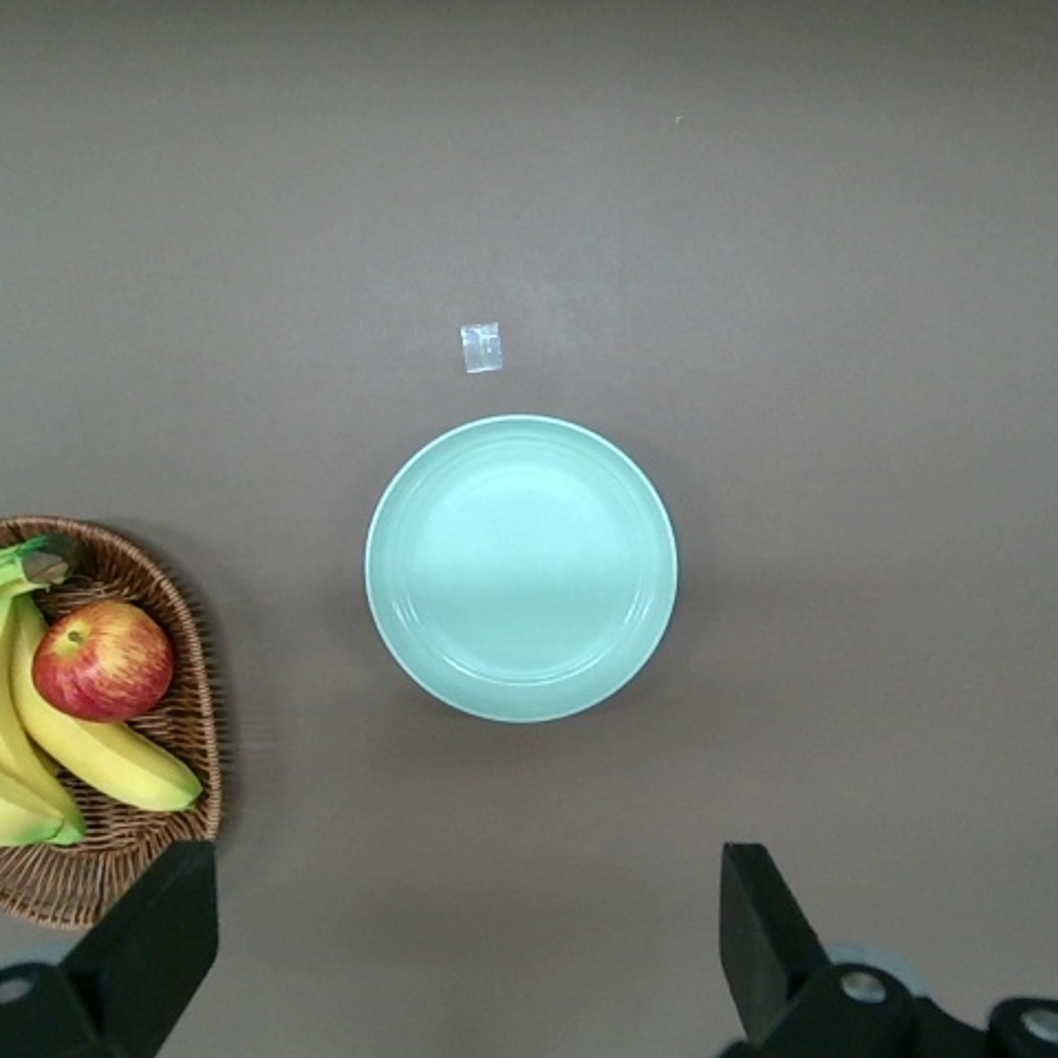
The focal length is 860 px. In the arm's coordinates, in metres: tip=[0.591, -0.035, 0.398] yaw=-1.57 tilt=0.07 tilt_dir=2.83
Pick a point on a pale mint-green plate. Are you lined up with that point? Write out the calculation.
Pale mint-green plate: pixel (521, 545)
Going straight down, the gripper lands at: (523, 538)
Error right in the picture ≈ -0.001 m
Error up in the picture ≈ -0.005 m
Picture right, in the arm's axes = (cos(yaw), sin(yaw)) = (cos(-1.57), sin(-1.57)) = (0.001, -1.000)
Picture up, in the arm's axes = (-sin(yaw), cos(yaw)) = (1.000, 0.001)
Move = error right × picture right + error up × picture up = -0.001 × (0.001, -1.000) + (-0.005) × (1.000, 0.001) = (-0.005, 0.001) m
New position = tip + move = (0.591, -0.035) + (-0.005, 0.001) = (0.586, -0.034) m
Length of the move = √((-0.005)² + 0.001²) = 0.005 m
Lined up (within 0.02 m)? 0.005 < 0.02, so yes
